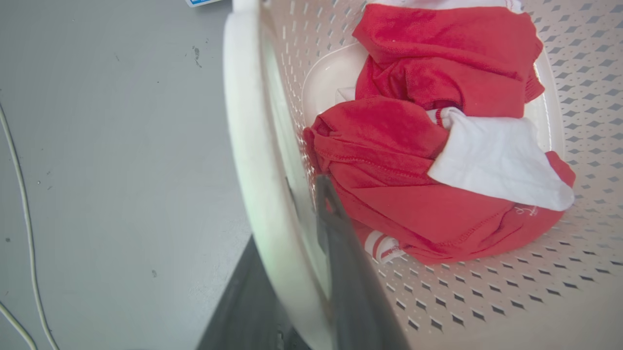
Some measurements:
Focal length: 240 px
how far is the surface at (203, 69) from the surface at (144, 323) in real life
491 mm
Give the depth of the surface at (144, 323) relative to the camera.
436 mm
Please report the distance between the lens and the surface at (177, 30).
447 mm
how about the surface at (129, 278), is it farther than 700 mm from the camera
no
